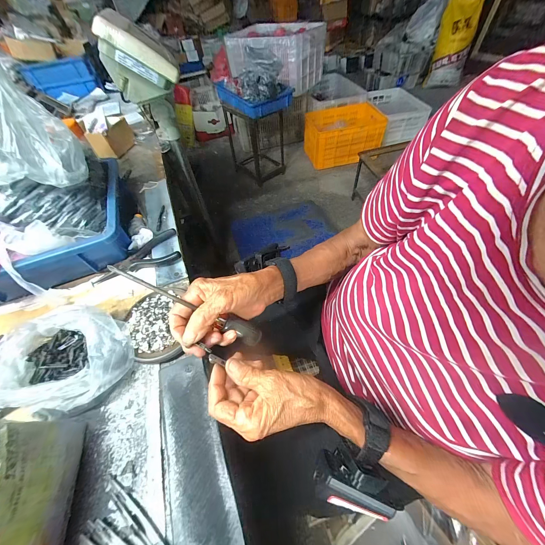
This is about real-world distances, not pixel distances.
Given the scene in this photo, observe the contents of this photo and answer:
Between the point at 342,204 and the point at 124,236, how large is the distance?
1.258 m

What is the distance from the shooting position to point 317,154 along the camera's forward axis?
1.613 metres

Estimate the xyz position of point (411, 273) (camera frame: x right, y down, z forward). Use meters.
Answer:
(0.143, 0.001, 0.239)

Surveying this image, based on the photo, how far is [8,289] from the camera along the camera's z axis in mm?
386

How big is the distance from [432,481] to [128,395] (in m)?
0.340

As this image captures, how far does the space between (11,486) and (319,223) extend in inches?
47.79

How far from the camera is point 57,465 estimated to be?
22.7 centimetres

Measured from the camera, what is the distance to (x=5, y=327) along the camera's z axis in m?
0.368

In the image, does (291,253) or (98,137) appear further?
(291,253)

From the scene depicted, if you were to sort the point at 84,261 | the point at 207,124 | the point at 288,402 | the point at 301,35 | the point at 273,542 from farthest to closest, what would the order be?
the point at 207,124
the point at 301,35
the point at 273,542
the point at 84,261
the point at 288,402

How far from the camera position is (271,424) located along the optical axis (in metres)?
0.200

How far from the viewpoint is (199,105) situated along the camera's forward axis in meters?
2.124

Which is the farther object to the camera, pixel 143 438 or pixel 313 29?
pixel 313 29

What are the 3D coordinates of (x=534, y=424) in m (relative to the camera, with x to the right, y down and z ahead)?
(0.192, 0.112, 0.170)

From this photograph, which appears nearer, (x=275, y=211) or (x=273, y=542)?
(x=273, y=542)

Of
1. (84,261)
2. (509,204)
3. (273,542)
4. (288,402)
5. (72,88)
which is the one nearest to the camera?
(509,204)

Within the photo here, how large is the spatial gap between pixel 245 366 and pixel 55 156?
1.383ft

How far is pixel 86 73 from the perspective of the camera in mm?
1023

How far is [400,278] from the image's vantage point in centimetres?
24.9

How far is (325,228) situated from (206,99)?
1.915 metres

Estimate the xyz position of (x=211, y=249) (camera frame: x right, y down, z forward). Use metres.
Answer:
(-0.298, -0.111, 1.121)

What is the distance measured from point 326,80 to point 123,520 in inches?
105.84

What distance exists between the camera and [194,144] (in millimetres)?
2133
